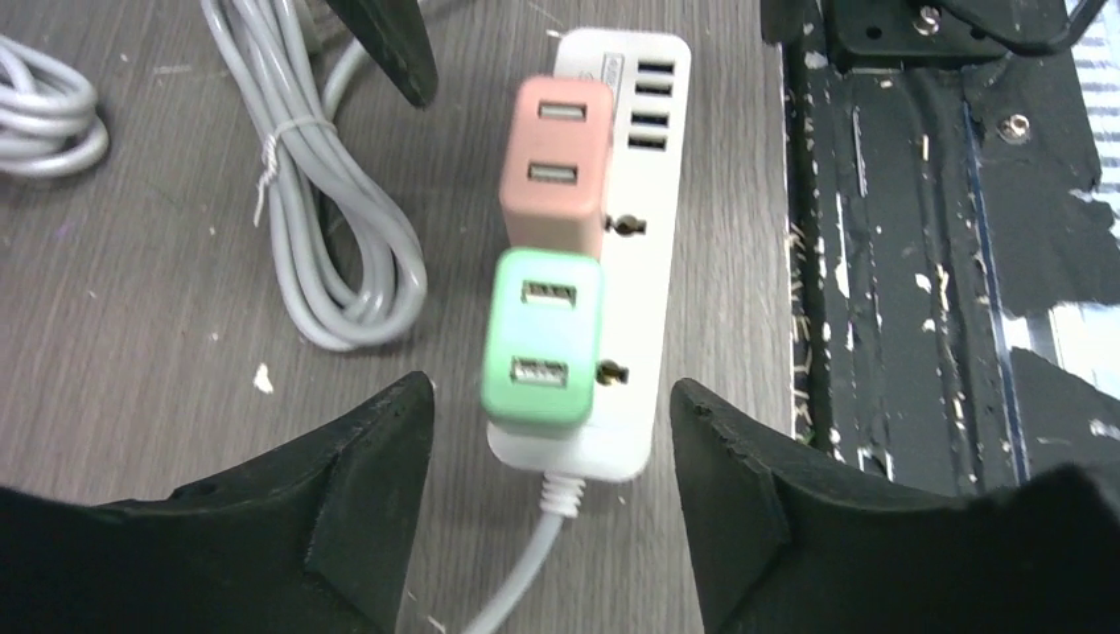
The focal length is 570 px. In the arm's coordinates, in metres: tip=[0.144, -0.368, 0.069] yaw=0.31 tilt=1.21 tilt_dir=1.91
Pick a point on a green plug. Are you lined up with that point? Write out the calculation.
Green plug: at (542, 337)
Spot straight below the gripper: (550, 389)
Offset right in the picture ≈ 0.000 m
Offset up in the picture ≈ 0.006 m
Picture right, in the arm's axes = (cos(yaw), sin(yaw)) = (cos(0.31), sin(0.31)) = (0.952, 0.305)
Picture up, in the arm's axes = (-sin(yaw), cos(yaw)) = (-0.305, 0.952)
Move = offset right × picture right + offset up × picture up = 0.000 × (0.952, 0.305) + 0.006 × (-0.305, 0.952) = (-0.002, 0.006) m
New position = tip + move = (0.144, -0.368) + (-0.002, 0.006) = (0.142, -0.362) m
Distance to move = √((-0.002)² + 0.006²) = 0.006 m
Lined up (within 0.02 m)? 0.006 < 0.02, so yes
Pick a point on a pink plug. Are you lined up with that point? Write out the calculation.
Pink plug: at (558, 165)
Spot straight below the gripper: (550, 389)
Offset right in the picture ≈ 0.004 m
Offset up in the picture ≈ 0.050 m
Picture right, in the arm's axes = (cos(yaw), sin(yaw)) = (cos(0.31), sin(0.31)) = (0.952, 0.305)
Picture up, in the arm's axes = (-sin(yaw), cos(yaw)) = (-0.305, 0.952)
Move = offset right × picture right + offset up × picture up = 0.004 × (0.952, 0.305) + 0.050 × (-0.305, 0.952) = (-0.011, 0.049) m
New position = tip + move = (0.144, -0.368) + (-0.011, 0.049) = (0.133, -0.319) m
Distance to move = √((-0.011)² + 0.049²) = 0.050 m
Lined up (within 0.02 m)? 0.050 ≥ 0.02, so no
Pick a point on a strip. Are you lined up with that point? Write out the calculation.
Strip: at (641, 264)
Spot straight below the gripper: (550, 389)
Offset right in the picture ≈ 0.027 m
Offset up in the picture ≈ 0.044 m
Picture right, in the arm's axes = (cos(yaw), sin(yaw)) = (cos(0.31), sin(0.31)) = (0.952, 0.305)
Picture up, in the arm's axes = (-sin(yaw), cos(yaw)) = (-0.305, 0.952)
Move = offset right × picture right + offset up × picture up = 0.027 × (0.952, 0.305) + 0.044 × (-0.305, 0.952) = (0.012, 0.050) m
New position = tip + move = (0.144, -0.368) + (0.012, 0.050) = (0.156, -0.318) m
Distance to move = √(0.012² + 0.050²) = 0.051 m
Lined up (within 0.02 m)? 0.051 ≥ 0.02, so no
